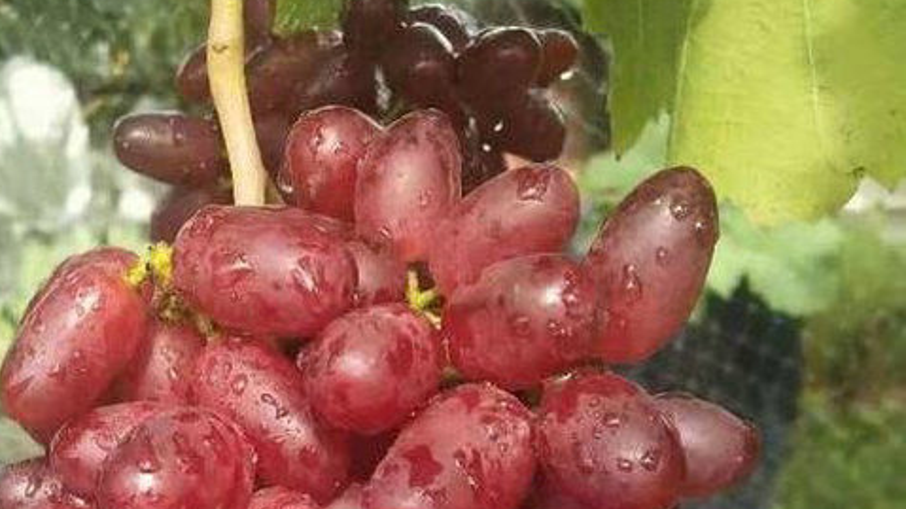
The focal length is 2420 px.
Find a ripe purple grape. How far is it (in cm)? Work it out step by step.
Position in the image: (653, 262)
Edge pixels: (617, 362), (687, 169)
Span in the image = sqrt((687 - 617)**2 + (362 - 169)**2) = 205 px
True span ~ 3.8 cm
Depth = focal length * true span / span in the image = 2420 * 3.8 / 205 = 44.9 cm
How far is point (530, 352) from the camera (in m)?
0.43
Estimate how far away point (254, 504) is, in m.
0.44
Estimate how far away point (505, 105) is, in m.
0.50
